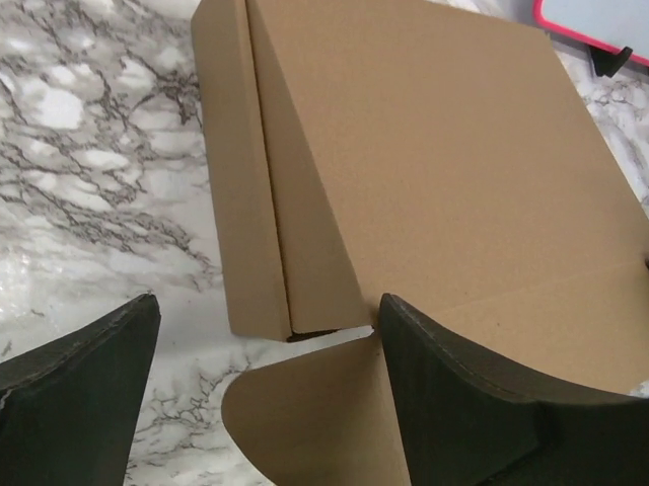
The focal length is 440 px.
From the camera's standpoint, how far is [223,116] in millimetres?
222

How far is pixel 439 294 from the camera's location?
0.179 meters

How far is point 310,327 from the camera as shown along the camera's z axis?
0.183m

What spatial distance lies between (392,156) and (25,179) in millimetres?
171

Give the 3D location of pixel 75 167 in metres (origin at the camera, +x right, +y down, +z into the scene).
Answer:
(-0.124, -0.038, 0.208)

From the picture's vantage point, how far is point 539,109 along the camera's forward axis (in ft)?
0.931

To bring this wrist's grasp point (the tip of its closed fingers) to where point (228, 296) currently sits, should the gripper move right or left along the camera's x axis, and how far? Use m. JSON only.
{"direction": "left", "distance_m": 0.034}

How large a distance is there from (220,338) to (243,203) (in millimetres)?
80

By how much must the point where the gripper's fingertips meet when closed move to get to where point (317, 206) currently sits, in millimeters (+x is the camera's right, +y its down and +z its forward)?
(17, -35, 25)

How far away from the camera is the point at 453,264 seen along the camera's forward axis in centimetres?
19.0

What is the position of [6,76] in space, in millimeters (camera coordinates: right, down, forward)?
(-151, -79, 196)

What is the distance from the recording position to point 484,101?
0.253 meters

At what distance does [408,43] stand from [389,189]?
99 millimetres

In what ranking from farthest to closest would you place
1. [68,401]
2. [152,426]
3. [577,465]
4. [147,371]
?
[152,426] → [147,371] → [68,401] → [577,465]

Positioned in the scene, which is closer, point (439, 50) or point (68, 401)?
point (68, 401)

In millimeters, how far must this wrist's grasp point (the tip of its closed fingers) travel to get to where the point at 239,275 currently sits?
80

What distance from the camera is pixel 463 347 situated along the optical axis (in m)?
0.099

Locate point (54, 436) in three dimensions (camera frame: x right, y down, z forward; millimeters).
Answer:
(-51, 36, 78)

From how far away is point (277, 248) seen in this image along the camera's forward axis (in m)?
0.195

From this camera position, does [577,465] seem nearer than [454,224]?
Yes

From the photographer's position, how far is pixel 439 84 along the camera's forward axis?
0.777ft

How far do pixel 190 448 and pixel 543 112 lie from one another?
0.938 feet

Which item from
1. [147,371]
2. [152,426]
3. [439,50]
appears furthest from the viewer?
[439,50]

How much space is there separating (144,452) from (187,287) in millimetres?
85

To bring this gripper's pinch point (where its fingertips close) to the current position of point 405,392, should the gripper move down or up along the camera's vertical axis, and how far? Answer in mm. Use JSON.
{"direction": "down", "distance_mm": 20}

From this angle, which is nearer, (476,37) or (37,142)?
(37,142)

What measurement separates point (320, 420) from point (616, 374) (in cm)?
15.9
